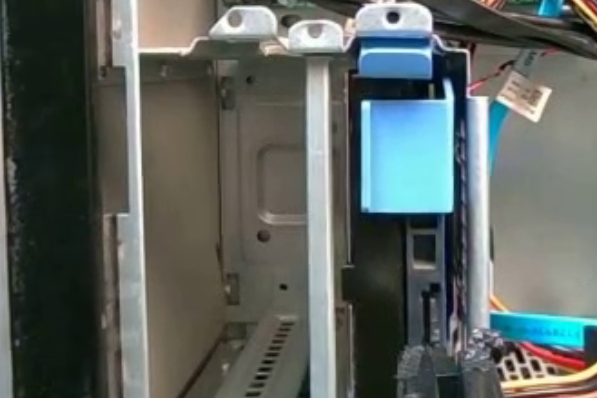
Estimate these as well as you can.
Prompt: The blue plastic latch at <409, 135> width?
Response: 2.1 centimetres

Prompt: What distance is the blue plastic latch at <409, 135> from the camera at?
Response: 16.4 centimetres

